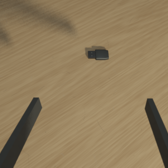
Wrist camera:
[INFO] fingertip distance (the plug): 11 centimetres.
